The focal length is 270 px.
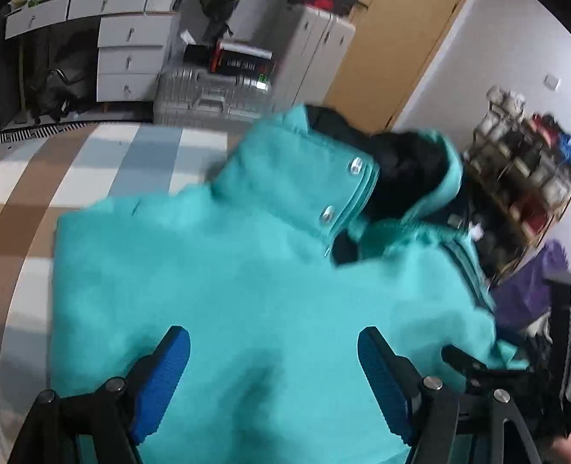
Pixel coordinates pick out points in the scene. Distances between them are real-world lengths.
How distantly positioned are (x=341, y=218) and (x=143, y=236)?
163 millimetres

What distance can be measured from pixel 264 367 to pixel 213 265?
0.078m

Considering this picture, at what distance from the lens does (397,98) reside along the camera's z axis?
6.005 ft

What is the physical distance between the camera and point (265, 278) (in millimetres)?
182

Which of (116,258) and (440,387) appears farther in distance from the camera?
(116,258)

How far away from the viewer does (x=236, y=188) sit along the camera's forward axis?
226mm

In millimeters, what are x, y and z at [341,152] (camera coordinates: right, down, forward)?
(49, -71, 223)

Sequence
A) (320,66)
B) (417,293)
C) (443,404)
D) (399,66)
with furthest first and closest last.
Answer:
(399,66), (320,66), (417,293), (443,404)

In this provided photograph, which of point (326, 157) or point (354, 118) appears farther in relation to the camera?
point (354, 118)

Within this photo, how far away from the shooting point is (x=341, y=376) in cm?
15.0

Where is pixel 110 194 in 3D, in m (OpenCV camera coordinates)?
(-0.167, -0.042, 0.213)

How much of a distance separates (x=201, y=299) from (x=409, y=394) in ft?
0.434

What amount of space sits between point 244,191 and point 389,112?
2160mm

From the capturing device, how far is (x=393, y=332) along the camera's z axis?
0.606 ft

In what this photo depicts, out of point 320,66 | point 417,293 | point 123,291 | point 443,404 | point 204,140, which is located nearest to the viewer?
point 443,404

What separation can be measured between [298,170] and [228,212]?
2.78 inches

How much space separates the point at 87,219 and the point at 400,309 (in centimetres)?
26.5

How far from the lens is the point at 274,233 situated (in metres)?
0.215

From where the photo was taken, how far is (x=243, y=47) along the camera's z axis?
858 mm

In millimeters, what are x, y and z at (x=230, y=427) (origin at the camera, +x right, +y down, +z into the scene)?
(-29, 104, 111)

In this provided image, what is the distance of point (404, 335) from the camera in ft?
0.605

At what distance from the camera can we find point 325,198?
0.227 m
